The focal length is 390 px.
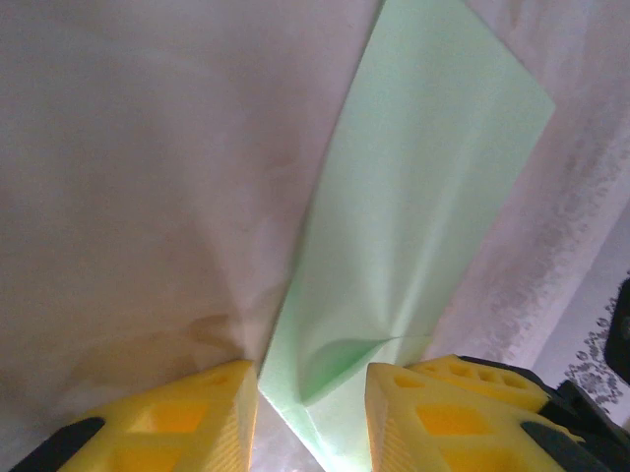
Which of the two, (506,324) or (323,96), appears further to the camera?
(506,324)

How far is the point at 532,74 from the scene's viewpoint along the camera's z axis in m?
0.13

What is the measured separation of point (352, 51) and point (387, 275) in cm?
6.9

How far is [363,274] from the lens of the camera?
11.2 centimetres

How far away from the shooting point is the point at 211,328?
0.260 feet

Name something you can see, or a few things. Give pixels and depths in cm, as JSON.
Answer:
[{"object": "paper", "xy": [422, 197], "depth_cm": 11.6}]

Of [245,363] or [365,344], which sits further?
[365,344]

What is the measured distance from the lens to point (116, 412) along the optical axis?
66 millimetres

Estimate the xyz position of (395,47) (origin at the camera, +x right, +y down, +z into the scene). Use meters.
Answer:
(0.018, -0.040, 0.081)

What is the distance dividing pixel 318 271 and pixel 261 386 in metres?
0.03

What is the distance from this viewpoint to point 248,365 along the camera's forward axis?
86 millimetres

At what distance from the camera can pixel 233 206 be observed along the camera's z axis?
0.07 metres

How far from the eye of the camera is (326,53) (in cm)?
6.9

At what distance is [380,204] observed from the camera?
102 mm

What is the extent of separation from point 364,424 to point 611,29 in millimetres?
203

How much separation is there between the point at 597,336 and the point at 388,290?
0.61m

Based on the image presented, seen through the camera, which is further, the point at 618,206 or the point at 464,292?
the point at 618,206

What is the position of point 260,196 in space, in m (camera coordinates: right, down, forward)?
(-0.009, -0.008, 0.073)
